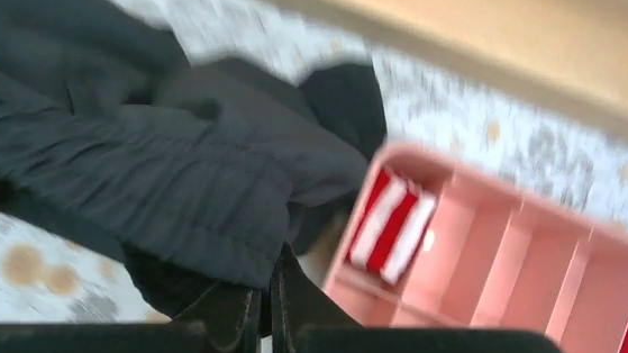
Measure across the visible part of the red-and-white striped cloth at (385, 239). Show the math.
Actual span ≈ 8.0 cm
Opposite edges: (372, 271), (410, 182)
Apparent span = √((410 - 372)² + (271 - 182)²) = 97 px
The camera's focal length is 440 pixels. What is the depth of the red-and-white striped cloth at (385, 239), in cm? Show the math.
Depth = focal length · actual span / apparent span = 440 · 8.0 / 97 = 36.3 cm
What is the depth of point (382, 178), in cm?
37.6
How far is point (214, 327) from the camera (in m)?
0.077
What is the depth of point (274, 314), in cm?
8.7
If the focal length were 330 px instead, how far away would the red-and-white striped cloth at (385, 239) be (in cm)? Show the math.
Depth = focal length · actual span / apparent span = 330 · 8.0 / 97 = 27.2 cm
